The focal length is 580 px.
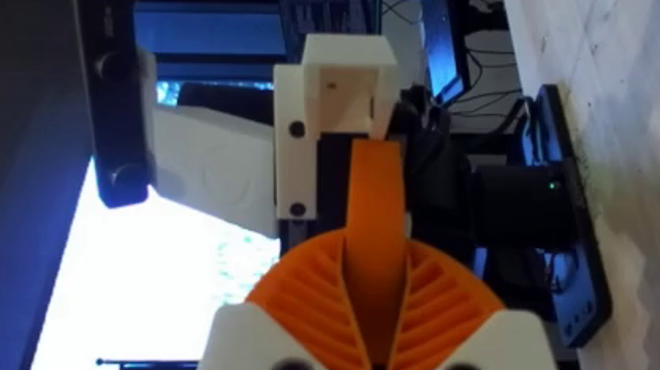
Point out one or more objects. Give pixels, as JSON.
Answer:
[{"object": "orange wedge", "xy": [374, 198]}]

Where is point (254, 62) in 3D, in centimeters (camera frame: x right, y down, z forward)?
(-40.5, -65.7, 317.7)

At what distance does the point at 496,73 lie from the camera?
241.2 centimetres

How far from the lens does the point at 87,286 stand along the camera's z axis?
2.44 meters

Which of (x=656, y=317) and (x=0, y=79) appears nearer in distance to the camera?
(x=656, y=317)

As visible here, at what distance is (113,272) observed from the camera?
2.48 metres

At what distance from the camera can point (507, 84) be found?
2434 mm

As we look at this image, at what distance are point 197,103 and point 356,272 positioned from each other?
203 mm

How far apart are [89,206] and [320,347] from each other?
2.72 metres

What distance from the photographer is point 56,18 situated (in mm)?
3213

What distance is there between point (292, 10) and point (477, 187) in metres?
1.87

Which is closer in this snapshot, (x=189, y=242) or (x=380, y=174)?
(x=380, y=174)

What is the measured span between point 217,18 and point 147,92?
3.20m

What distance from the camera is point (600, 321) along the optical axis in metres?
0.35

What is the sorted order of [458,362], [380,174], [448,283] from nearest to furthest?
[458,362] < [448,283] < [380,174]

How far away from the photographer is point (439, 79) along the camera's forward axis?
1140mm

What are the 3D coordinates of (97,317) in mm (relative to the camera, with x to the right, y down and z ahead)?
(-942, 539, 2378)

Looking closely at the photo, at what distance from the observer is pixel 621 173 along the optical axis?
34.0cm
